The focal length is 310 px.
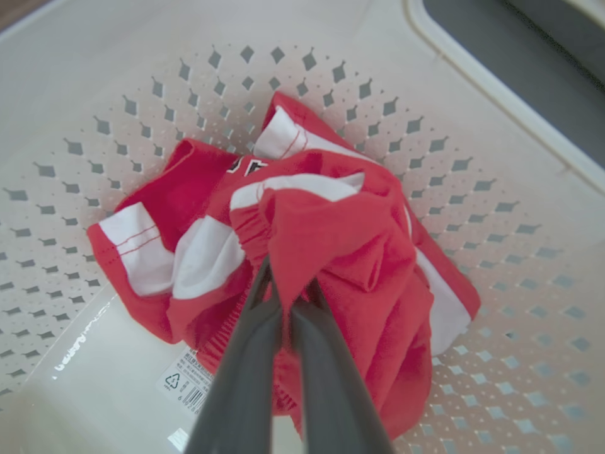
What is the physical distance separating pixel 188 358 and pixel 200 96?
14.8cm

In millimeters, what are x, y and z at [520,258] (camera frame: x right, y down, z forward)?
(82, 12, 118)

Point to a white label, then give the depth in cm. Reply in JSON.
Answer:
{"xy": [184, 381], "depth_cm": 18.3}

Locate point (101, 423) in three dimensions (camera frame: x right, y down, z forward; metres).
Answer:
(-0.114, 0.112, 0.169)

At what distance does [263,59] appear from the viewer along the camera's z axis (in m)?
0.116

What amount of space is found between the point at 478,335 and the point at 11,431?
0.250 meters

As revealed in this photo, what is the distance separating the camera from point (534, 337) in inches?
4.82

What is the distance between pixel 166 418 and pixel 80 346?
0.215ft

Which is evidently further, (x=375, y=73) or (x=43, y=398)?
(x=43, y=398)

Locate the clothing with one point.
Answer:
(341,240)

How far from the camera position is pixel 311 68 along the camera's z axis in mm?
114

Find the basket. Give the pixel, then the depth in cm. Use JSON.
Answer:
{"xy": [77, 76], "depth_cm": 9.4}

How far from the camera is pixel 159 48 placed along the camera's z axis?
0.342 ft

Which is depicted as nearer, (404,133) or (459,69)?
(459,69)

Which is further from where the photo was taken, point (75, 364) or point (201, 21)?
point (75, 364)

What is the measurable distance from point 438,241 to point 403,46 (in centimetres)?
8.5

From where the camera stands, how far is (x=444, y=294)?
143 millimetres

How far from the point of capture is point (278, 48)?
11.1 cm

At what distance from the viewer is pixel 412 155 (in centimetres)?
12.0

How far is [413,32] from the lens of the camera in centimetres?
8.9
